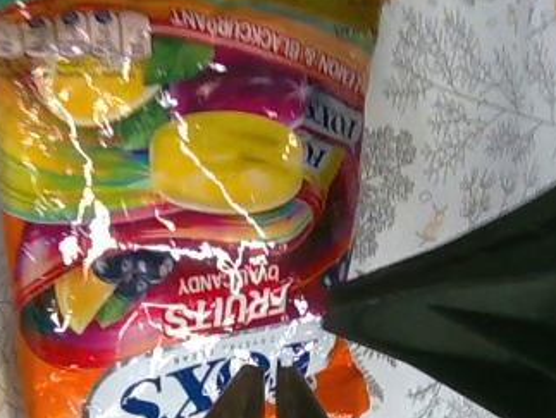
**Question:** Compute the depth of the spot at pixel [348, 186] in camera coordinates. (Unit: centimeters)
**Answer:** 23.5 cm

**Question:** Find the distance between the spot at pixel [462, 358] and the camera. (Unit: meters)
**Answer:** 0.210 m

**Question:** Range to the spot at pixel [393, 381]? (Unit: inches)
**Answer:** 12.6 in

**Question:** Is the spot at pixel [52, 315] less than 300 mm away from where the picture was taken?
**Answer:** Yes

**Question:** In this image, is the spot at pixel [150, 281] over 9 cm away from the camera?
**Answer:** Yes

